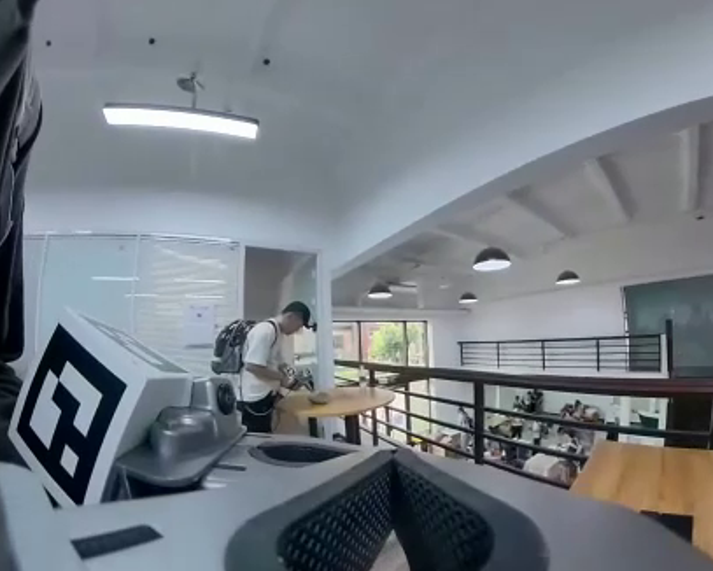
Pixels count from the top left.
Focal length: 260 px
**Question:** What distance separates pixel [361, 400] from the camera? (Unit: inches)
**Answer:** Around 72.7 in

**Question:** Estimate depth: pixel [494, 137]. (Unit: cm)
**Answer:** Around 134.9 cm

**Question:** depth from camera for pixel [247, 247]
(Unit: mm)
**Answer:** Around 2838 mm

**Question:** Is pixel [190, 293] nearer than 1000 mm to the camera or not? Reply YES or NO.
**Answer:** NO

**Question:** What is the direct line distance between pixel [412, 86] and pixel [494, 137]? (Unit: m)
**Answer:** Around 1.267 m

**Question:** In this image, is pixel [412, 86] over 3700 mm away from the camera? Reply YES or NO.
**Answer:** NO

